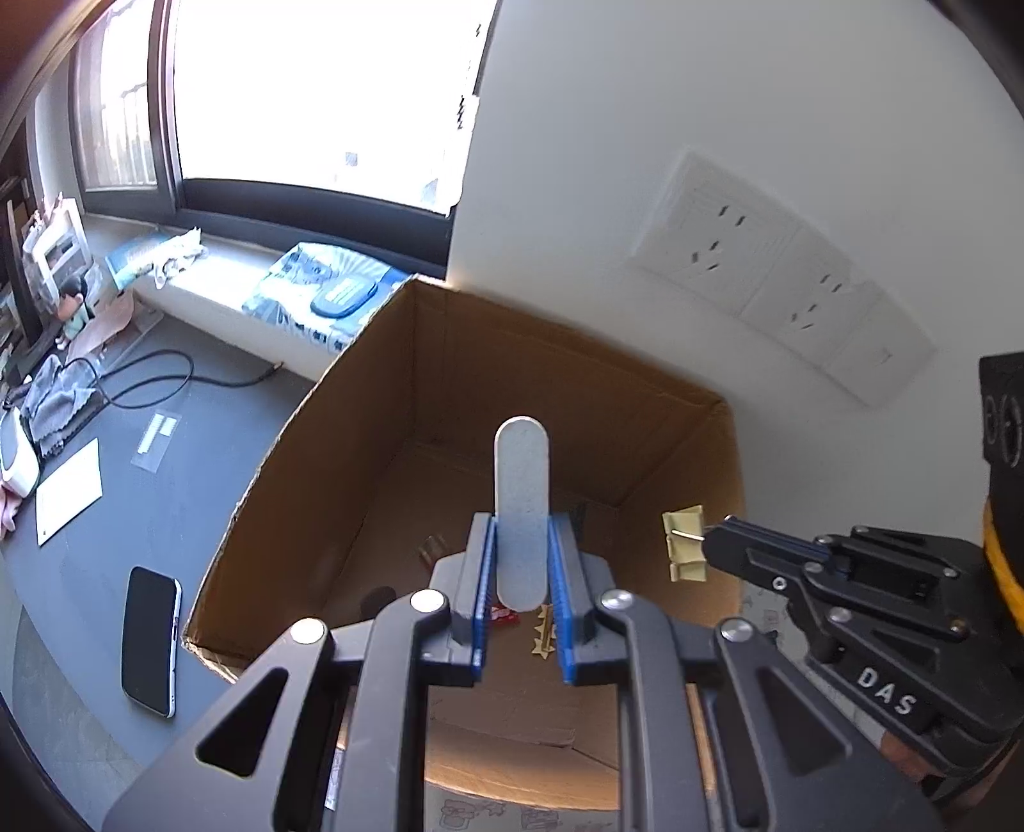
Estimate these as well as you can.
* **width across the flat white oval stick (mm):** 16
* **estimated 3D distance, the pale yellow binder clip at (685, 543) to the open cardboard box at (300, 415) (mm):** 206
* **the pale yellow binder clip depth estimate (mm):** 152
* **viewer distance to the flat white oval stick (mm):** 115
